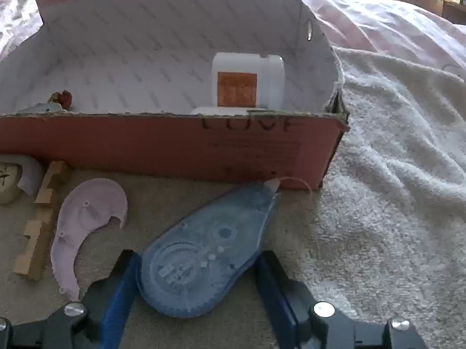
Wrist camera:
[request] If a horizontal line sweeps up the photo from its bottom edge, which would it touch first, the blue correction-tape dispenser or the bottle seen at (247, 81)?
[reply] the blue correction-tape dispenser
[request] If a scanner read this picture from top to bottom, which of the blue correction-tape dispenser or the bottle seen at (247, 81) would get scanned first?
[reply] the bottle
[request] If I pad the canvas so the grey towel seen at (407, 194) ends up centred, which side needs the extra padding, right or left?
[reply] right
